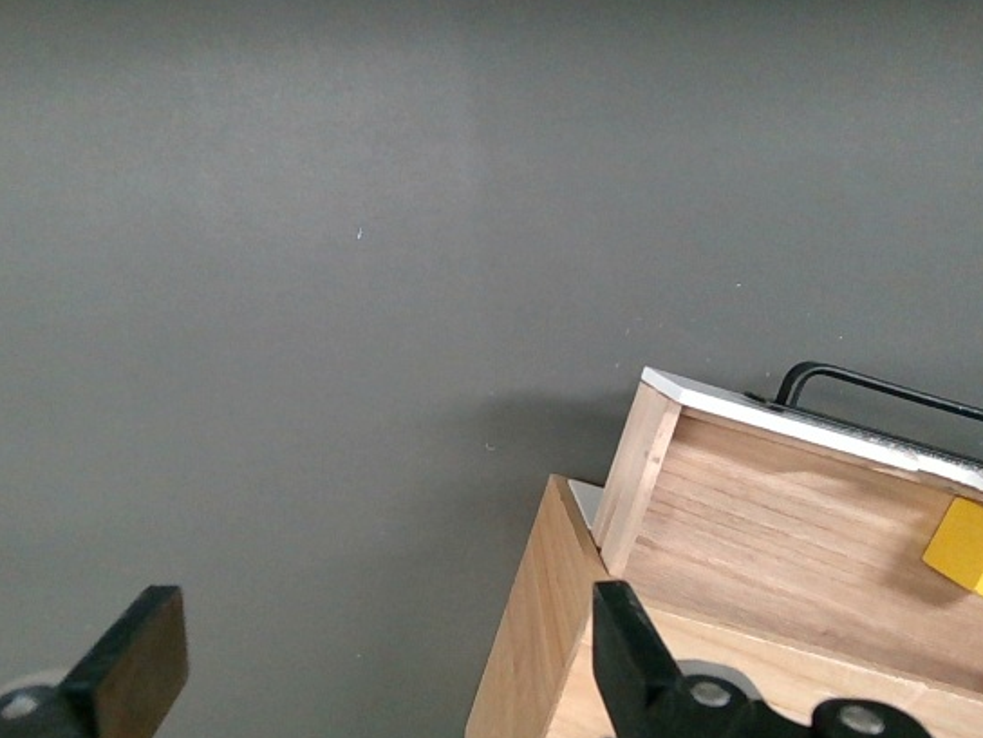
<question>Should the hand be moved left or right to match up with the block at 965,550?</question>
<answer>Right.</answer>
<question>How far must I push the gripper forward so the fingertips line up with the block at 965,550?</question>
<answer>Roughly 26.8 centimeters.</answer>
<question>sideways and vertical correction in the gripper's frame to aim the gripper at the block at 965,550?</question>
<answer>Right 34.4 centimeters, down 7.9 centimeters.</answer>
